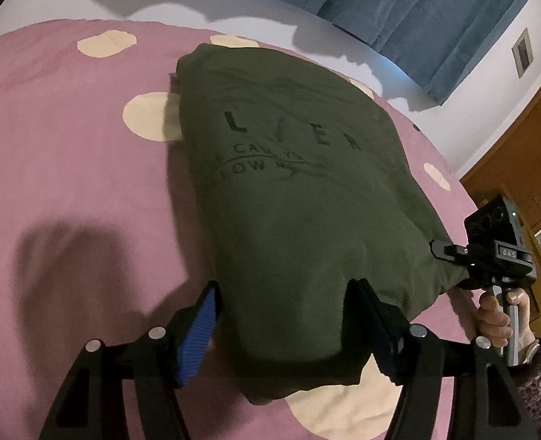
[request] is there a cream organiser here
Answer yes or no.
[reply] No
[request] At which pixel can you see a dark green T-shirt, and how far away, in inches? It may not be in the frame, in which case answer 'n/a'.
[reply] (284, 194), 4.5 in
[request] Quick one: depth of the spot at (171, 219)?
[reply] Around 5.8 in.
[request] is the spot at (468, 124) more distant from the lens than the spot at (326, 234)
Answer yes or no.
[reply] Yes
